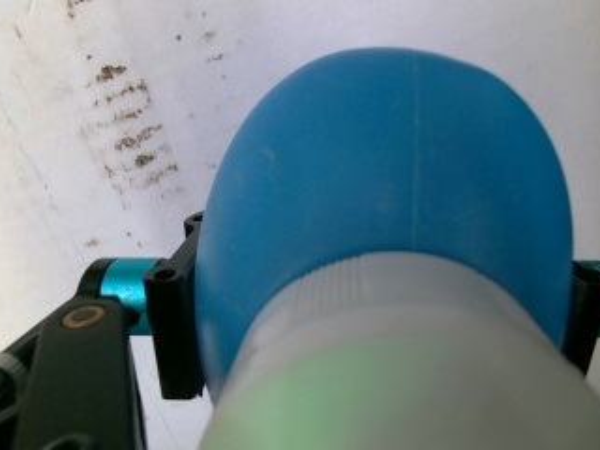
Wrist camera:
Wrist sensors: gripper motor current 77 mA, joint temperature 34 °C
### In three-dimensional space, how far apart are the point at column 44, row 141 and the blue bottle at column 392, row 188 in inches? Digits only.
8.5

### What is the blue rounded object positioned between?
The black gripper jaws

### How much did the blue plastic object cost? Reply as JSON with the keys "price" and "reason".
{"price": null, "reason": "The price can't be told from the photo."}

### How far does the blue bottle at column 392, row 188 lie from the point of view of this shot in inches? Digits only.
3.1

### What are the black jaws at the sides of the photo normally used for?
Gripping and holding objects

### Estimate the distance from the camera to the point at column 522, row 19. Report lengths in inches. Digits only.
7.3

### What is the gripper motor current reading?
77 mA

